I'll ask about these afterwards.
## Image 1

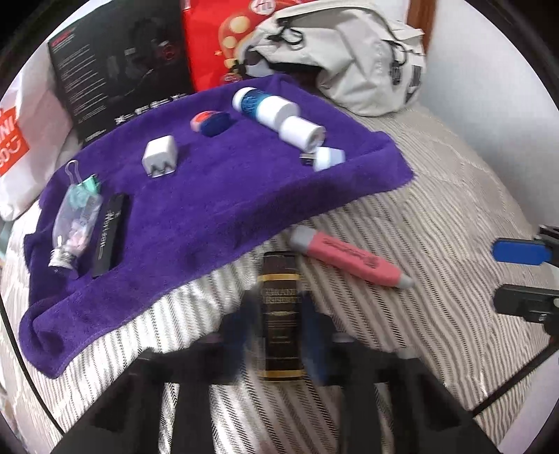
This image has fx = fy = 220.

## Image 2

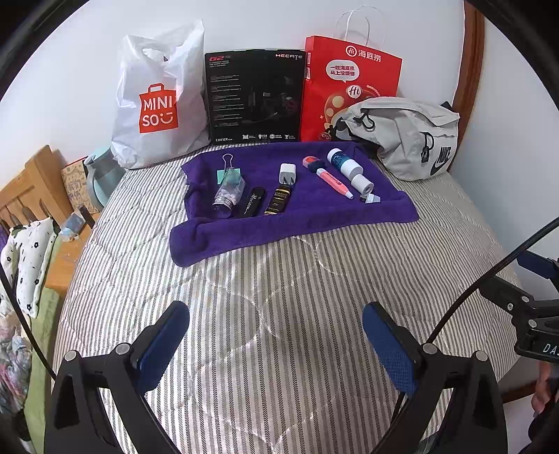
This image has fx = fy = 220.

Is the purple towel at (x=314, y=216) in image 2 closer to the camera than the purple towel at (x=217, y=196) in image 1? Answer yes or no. no
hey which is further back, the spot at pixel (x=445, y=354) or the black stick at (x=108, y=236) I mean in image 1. the black stick at (x=108, y=236)
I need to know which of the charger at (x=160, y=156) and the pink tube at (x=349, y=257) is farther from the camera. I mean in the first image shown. the charger
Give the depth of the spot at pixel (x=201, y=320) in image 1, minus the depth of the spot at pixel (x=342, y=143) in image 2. -30.0 centimeters
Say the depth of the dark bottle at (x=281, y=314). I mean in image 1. about 11.4 centimeters
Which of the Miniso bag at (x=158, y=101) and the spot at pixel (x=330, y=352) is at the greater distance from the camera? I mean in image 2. the Miniso bag at (x=158, y=101)
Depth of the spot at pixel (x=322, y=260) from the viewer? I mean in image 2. about 27.3 centimeters
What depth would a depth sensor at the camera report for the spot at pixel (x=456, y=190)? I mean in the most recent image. about 42.2 centimeters
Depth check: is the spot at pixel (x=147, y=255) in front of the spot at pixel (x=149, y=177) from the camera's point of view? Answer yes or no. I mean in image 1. yes
